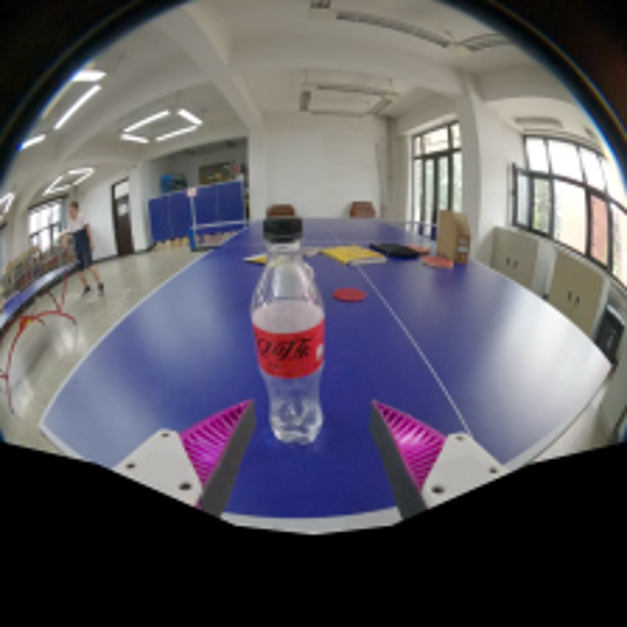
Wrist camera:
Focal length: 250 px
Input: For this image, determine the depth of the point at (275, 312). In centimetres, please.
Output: approximately 18.3 centimetres
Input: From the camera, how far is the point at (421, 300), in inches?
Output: approximately 25.1 inches
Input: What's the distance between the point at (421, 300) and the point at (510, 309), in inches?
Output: approximately 12.8 inches
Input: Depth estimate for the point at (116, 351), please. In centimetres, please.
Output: approximately 41.3 centimetres
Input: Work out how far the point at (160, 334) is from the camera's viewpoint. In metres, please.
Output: approximately 0.487 metres
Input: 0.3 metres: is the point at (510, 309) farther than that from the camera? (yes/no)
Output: yes
